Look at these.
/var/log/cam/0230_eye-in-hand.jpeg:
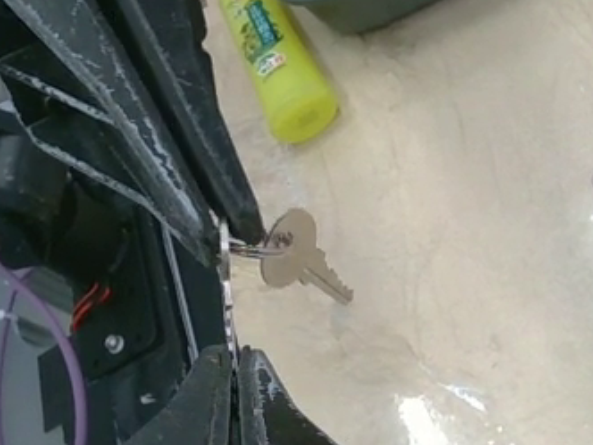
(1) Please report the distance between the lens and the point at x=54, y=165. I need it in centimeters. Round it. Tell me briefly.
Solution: Roughly 45 cm.
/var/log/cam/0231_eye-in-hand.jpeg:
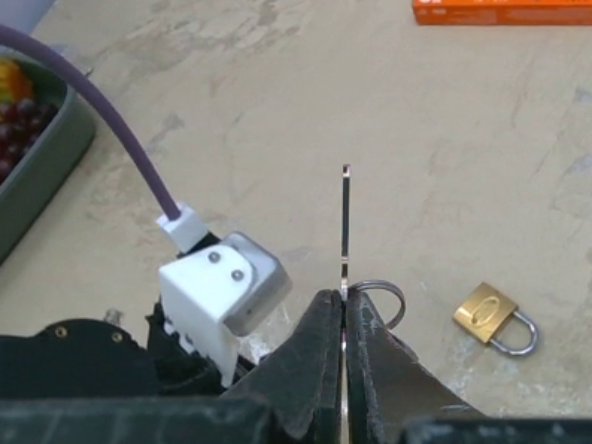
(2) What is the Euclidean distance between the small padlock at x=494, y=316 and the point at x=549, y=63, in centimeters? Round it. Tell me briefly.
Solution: About 25 cm, straight-line.
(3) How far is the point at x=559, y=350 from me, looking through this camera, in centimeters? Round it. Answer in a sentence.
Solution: It's 38 cm away.
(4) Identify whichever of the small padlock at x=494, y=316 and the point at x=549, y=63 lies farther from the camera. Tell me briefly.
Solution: The point at x=549, y=63, by depth.
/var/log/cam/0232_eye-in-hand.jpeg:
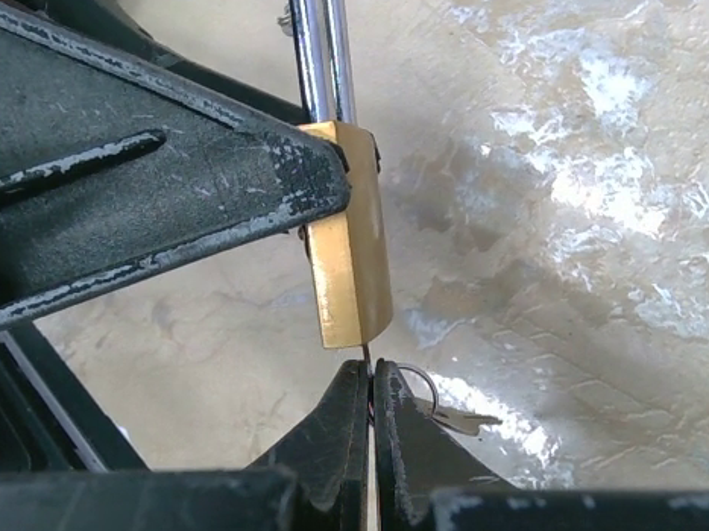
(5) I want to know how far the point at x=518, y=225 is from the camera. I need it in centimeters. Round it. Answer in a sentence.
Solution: The depth is 20 cm.
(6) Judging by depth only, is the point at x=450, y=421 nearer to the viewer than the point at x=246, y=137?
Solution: no
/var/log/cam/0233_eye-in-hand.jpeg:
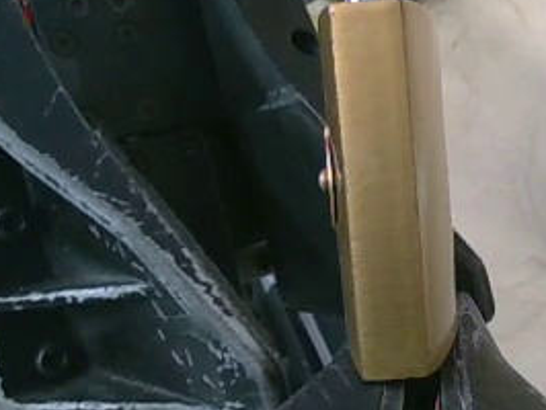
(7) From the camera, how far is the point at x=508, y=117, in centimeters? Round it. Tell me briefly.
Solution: Roughly 37 cm.
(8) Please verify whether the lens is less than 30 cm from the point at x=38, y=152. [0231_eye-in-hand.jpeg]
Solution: no
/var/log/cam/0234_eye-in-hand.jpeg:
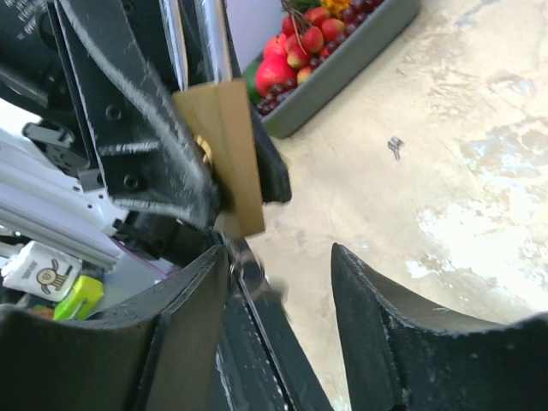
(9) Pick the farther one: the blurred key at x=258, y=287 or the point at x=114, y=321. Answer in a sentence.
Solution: I think the blurred key at x=258, y=287.
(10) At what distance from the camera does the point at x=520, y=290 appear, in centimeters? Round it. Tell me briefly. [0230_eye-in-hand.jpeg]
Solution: Depth: 38 cm.
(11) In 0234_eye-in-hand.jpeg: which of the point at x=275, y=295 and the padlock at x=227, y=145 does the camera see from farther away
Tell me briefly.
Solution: Looks like the point at x=275, y=295.
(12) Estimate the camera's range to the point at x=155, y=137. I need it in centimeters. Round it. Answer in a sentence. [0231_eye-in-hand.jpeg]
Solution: It's 66 cm away.
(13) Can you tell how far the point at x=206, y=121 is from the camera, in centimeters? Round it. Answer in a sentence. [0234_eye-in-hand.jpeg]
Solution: That's 10 cm.
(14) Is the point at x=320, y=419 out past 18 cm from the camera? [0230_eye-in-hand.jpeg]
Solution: yes
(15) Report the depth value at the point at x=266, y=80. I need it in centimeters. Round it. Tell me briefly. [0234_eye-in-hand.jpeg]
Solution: Maybe 59 cm.
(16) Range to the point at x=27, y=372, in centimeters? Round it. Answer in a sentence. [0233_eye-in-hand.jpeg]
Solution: The depth is 17 cm.
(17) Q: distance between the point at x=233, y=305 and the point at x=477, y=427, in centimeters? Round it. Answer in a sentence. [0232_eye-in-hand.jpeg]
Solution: My estimate is 14 cm.
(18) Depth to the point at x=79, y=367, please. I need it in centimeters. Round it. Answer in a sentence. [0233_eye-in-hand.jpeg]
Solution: Its depth is about 17 cm.
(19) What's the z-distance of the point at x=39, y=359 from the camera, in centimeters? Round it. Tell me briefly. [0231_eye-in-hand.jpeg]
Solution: 22 cm, roughly.
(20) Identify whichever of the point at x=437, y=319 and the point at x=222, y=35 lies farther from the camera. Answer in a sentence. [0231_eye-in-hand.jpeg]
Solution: The point at x=222, y=35 is deeper.
